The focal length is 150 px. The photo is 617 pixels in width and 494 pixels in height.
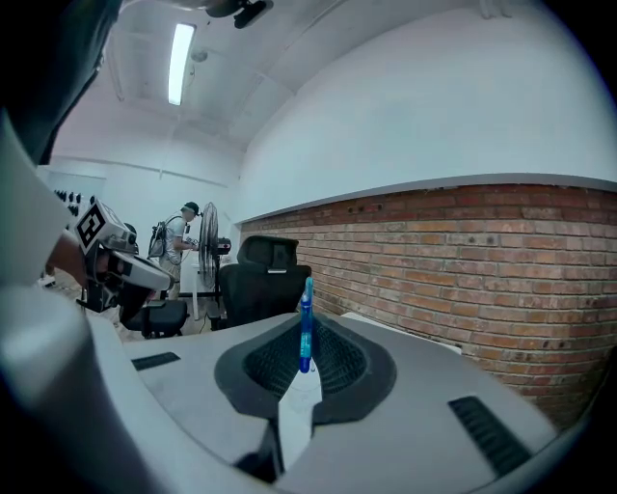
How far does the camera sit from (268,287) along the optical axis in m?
0.733

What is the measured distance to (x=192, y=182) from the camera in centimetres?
211.2

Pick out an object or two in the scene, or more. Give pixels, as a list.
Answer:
- stick (306,324)
- brick wall (482,260)

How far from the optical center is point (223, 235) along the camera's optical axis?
2561 millimetres

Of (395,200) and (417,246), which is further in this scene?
(395,200)

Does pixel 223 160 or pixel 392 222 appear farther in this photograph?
pixel 223 160

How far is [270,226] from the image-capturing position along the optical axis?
1692 mm

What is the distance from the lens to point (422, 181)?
498 mm

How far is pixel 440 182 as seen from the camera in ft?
1.516

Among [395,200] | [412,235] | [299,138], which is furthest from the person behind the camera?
[299,138]

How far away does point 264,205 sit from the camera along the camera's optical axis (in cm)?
154.4

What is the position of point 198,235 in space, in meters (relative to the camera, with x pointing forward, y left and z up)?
(2.244, 2.004, 0.162)

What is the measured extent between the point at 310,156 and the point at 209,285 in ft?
4.755

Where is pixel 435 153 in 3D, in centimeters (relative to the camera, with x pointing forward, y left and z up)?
(43.9, -51.5, 37.7)

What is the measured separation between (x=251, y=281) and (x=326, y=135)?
108.5cm

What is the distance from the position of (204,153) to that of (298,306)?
3.118 metres

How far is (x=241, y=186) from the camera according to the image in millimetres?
2443

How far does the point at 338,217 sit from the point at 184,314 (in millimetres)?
1544
